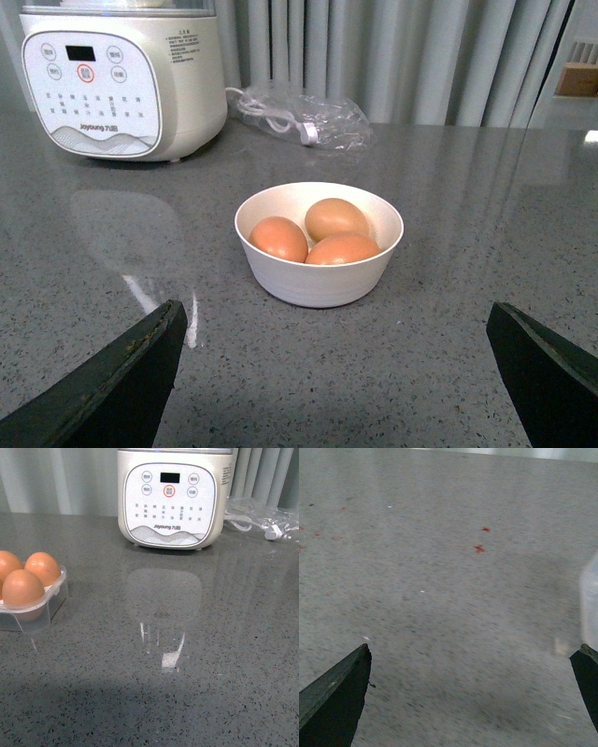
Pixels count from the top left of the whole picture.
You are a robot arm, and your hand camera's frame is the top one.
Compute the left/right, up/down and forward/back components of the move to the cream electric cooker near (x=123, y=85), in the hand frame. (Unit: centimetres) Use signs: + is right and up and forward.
(-19.7, +0.5, +33.9)
